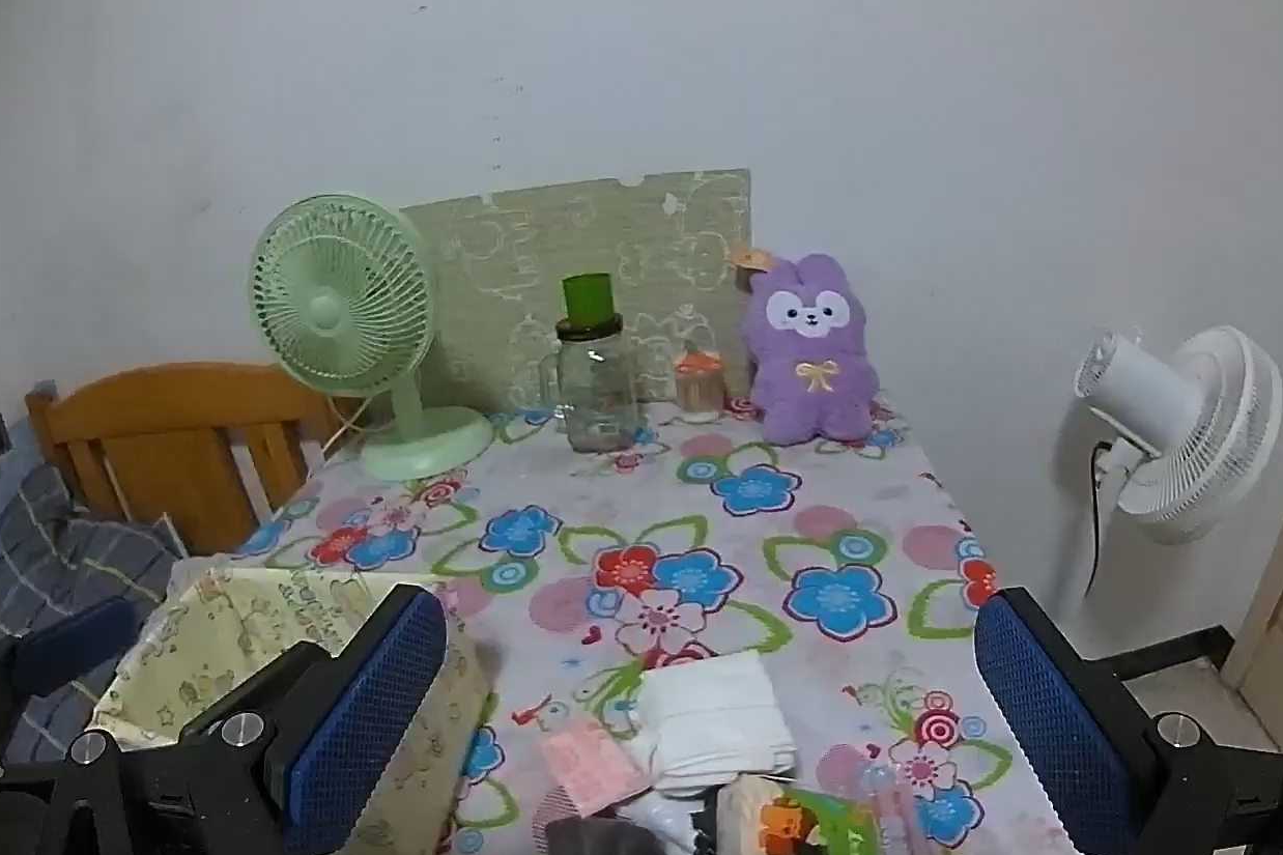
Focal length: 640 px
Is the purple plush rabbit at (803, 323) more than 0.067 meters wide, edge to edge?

yes

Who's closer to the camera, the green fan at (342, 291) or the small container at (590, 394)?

Should be the green fan.

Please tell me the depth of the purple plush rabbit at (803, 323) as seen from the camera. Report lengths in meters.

It's about 0.68 meters away.

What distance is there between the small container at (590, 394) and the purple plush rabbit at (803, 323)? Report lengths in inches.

It's about 9 inches.

